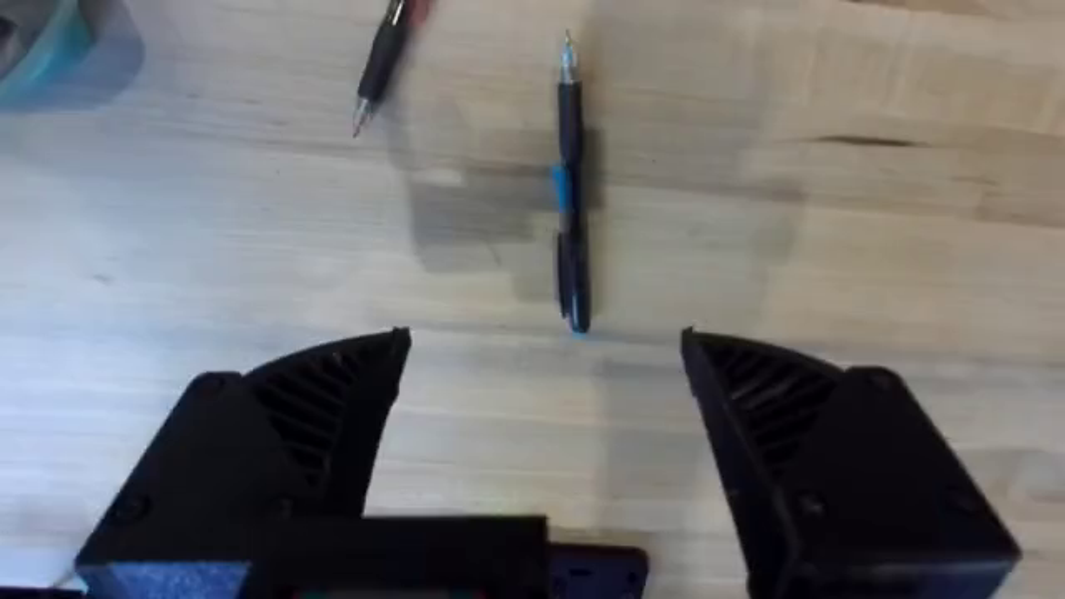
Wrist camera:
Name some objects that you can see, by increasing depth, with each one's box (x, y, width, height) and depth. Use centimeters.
- teal bowl: [0, 0, 92, 100]; 24.1 cm
- black pen: [353, 0, 61, 136]; 25.9 cm
- black pen: [554, 33, 37, 301]; 30.4 cm

